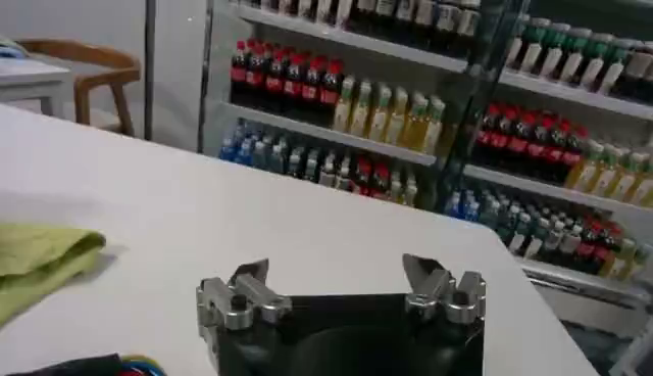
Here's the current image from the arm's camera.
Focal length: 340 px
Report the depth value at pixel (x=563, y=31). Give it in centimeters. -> Close to 114.9 centimeters.
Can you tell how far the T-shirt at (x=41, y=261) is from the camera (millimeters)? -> It's about 330 millimeters away.
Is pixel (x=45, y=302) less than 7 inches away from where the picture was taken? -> No.
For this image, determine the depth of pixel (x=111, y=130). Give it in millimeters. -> 1517 millimeters or so.
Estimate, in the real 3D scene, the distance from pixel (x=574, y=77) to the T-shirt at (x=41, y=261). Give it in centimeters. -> About 155.4 centimeters.
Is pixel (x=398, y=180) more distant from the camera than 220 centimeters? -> No.
